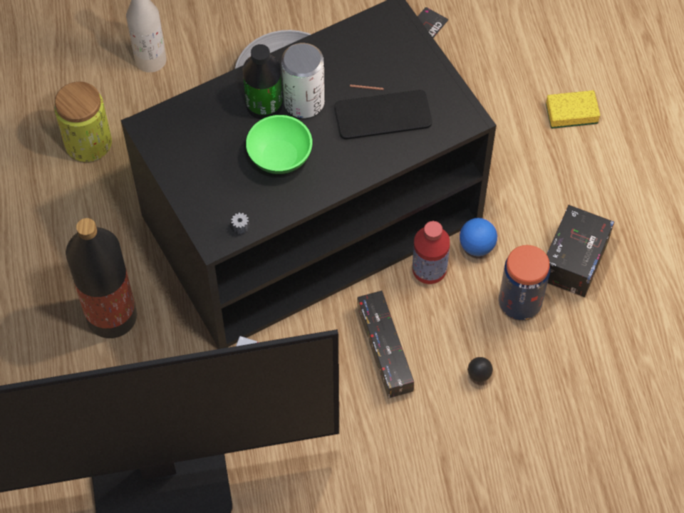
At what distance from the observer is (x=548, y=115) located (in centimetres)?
295.4

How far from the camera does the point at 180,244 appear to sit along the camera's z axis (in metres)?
2.595

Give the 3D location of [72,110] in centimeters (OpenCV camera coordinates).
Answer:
(-47.4, -25.7, 279.3)

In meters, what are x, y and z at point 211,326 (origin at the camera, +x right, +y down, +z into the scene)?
(-0.221, 0.119, 2.692)

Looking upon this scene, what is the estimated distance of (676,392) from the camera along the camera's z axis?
2.686m

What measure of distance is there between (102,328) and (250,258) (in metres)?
0.293

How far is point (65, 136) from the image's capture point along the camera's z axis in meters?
2.849

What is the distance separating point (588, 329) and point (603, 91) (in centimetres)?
50.1

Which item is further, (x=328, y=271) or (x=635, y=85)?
(x=635, y=85)

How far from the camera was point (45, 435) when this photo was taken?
7.730 ft

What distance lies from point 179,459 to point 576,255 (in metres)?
0.765

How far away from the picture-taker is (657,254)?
9.234 feet

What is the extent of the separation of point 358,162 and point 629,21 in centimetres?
79.8

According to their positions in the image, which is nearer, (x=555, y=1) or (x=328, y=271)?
(x=328, y=271)

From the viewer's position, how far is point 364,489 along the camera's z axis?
8.542 ft

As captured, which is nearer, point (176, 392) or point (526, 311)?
point (176, 392)

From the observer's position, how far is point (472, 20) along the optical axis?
3.063 metres
